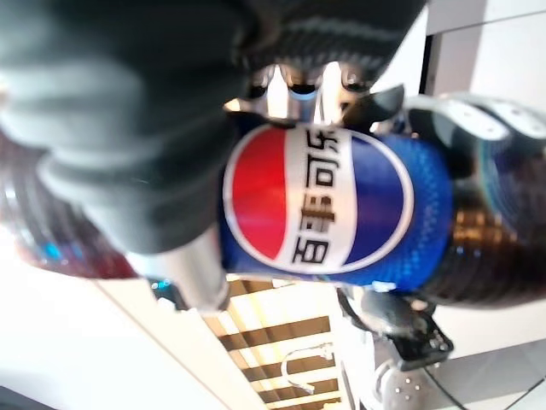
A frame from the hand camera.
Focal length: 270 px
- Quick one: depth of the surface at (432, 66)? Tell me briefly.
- 34.7 cm or so.
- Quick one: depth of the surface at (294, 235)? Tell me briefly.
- 9.8 cm or so.
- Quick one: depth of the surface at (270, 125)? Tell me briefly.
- 10.6 cm or so.
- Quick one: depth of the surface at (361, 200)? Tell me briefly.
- 9.8 cm or so.
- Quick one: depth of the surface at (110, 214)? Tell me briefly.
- 6.9 cm or so.
